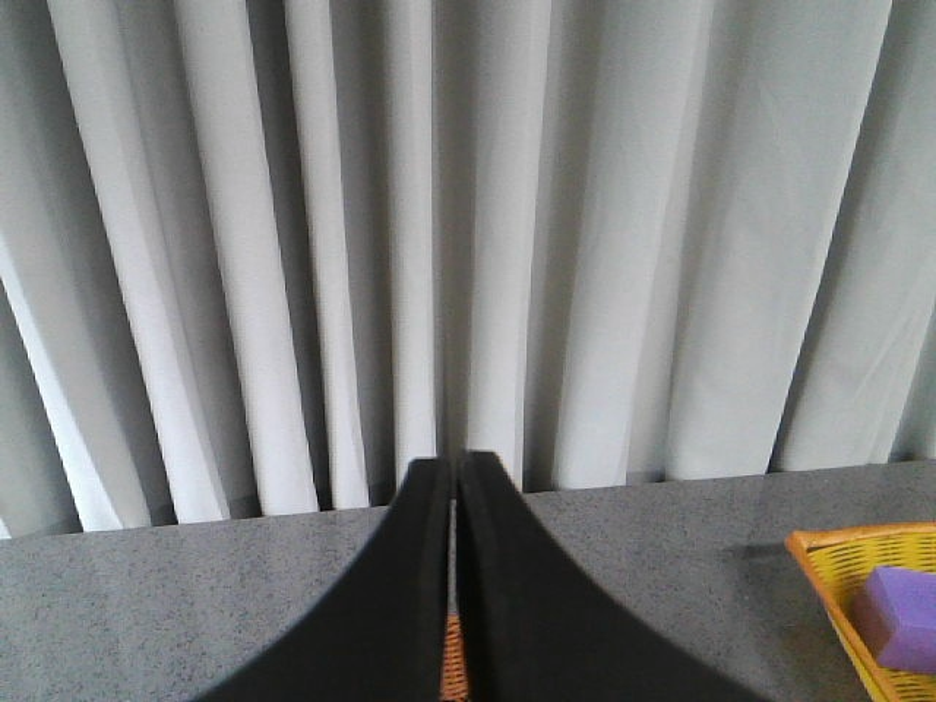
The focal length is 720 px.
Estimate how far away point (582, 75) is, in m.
0.611
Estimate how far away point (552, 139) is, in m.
0.642
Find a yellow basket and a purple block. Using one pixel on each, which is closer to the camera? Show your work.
Yellow basket: pixel (837, 559), depth ≈ 67.3 cm
Purple block: pixel (895, 603), depth ≈ 60.7 cm
Depths: 60.7 < 67.3
Closer: purple block
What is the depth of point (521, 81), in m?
0.579
